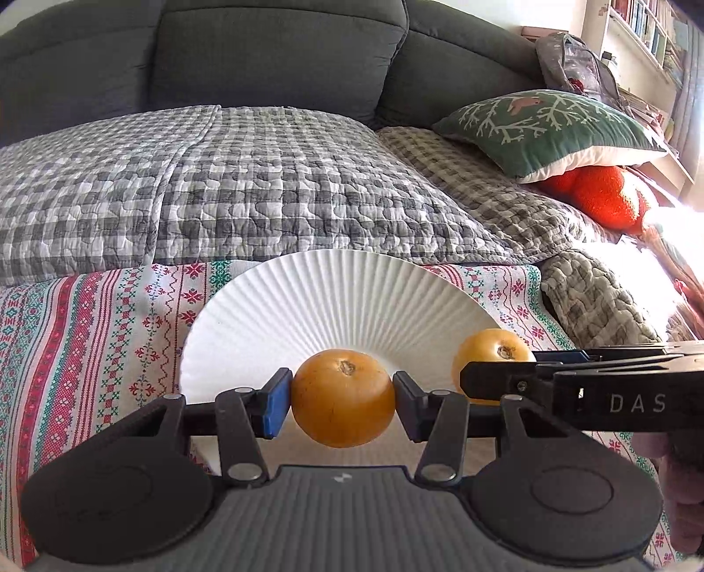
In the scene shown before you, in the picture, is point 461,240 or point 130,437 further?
point 461,240

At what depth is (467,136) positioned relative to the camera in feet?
1.73

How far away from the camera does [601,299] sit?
27.4 centimetres

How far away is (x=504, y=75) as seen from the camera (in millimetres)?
658

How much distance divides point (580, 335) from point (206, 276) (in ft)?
1.23

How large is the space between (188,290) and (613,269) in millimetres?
448

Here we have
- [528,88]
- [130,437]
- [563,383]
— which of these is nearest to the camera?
[130,437]

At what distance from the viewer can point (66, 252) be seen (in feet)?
0.72

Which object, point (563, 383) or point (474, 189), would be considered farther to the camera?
point (474, 189)

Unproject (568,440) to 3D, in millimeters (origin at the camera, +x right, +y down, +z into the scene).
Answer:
(55, 34, 61)

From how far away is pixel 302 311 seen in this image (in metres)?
0.23

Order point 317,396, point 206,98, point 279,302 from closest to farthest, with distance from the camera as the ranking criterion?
point 317,396, point 279,302, point 206,98

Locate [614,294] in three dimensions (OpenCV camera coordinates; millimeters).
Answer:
(295, -8, 265)

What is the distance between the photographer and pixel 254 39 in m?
0.53

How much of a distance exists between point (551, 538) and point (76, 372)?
0.858ft

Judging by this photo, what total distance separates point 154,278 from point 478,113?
578 mm

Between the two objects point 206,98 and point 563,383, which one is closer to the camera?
point 563,383

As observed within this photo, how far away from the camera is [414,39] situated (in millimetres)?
607

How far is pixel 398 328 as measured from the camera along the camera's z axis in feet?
0.79

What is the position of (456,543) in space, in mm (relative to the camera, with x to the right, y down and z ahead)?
(18, 38, 39)

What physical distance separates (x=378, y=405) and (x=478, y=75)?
88.6 cm

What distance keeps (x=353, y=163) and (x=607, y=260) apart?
34.4 centimetres

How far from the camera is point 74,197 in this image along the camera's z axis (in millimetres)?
231
